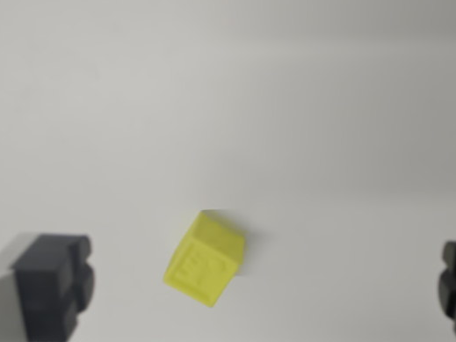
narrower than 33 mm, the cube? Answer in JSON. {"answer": false}
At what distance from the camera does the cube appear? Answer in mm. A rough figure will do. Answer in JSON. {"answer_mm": 409}
